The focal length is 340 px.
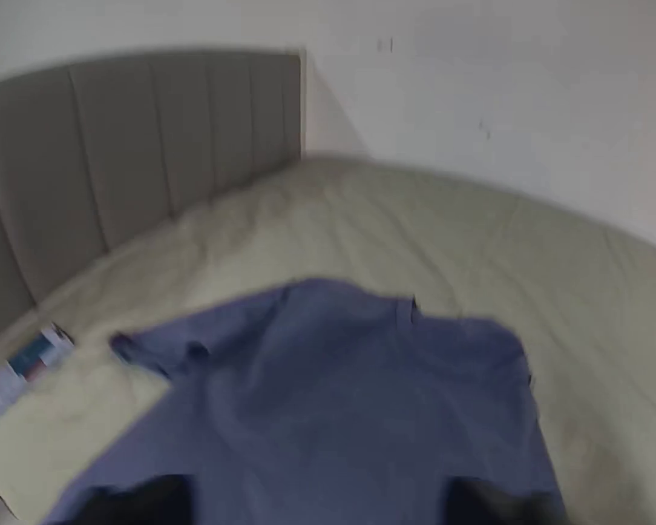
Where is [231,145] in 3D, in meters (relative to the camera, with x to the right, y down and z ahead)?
(-0.226, -0.288, 0.785)

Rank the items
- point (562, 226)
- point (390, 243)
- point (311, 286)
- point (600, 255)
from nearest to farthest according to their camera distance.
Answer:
point (311, 286), point (390, 243), point (600, 255), point (562, 226)

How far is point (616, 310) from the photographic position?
0.45m

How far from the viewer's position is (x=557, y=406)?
287 millimetres

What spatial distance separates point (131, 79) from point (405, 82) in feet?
2.61

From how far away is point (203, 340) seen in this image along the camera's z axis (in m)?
0.33

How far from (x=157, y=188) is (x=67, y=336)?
340 mm

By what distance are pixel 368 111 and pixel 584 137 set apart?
2.245 feet

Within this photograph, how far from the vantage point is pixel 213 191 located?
756 millimetres

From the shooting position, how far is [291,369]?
311 millimetres

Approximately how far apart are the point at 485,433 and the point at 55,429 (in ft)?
1.33

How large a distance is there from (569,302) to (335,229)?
1.347 ft

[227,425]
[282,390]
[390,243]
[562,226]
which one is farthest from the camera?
[562,226]

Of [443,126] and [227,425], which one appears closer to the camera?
[227,425]

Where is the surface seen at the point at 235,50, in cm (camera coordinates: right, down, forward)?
(-21.2, -51.9, 72.4)

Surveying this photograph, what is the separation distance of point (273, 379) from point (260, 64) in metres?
0.83

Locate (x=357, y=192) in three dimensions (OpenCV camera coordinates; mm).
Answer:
(70, -166, 802)

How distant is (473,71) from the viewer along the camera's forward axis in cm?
89.1

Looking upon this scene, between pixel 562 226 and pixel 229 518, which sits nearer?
pixel 229 518

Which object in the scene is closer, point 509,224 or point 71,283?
point 71,283

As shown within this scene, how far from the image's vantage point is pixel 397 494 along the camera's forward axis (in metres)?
0.21

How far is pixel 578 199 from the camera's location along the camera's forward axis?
0.92 m

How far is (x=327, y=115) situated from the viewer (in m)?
1.12
